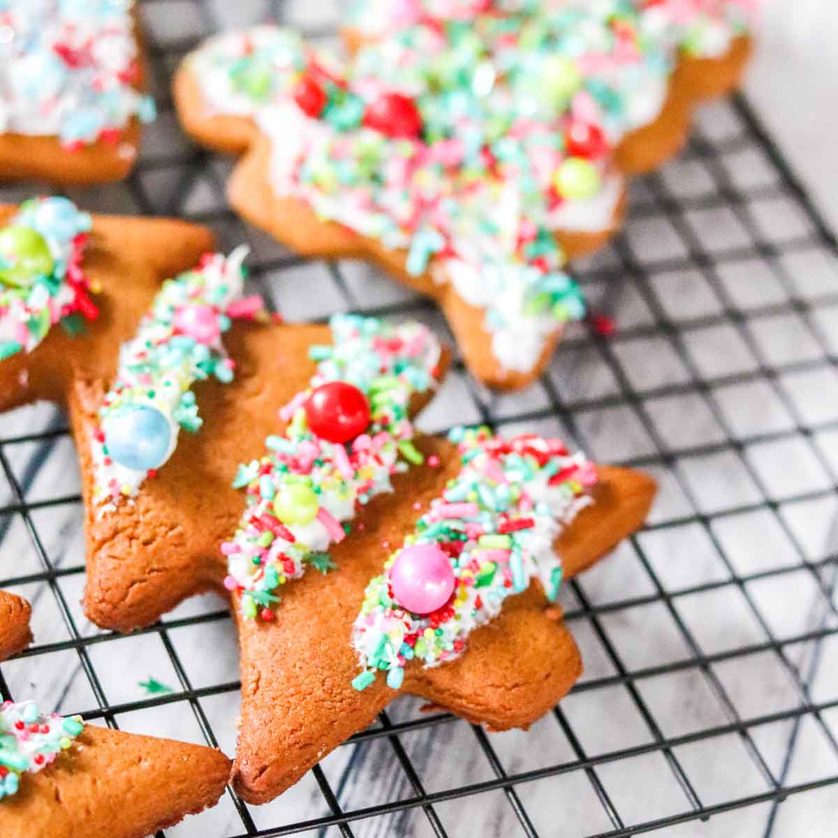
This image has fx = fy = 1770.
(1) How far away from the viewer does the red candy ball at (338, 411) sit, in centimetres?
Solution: 22.2
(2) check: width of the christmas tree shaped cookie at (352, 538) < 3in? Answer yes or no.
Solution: Yes
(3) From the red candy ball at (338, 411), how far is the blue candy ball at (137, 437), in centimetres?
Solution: 2.5
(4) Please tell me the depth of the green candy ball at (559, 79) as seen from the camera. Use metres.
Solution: 0.260
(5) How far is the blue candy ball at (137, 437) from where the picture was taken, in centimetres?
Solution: 21.3
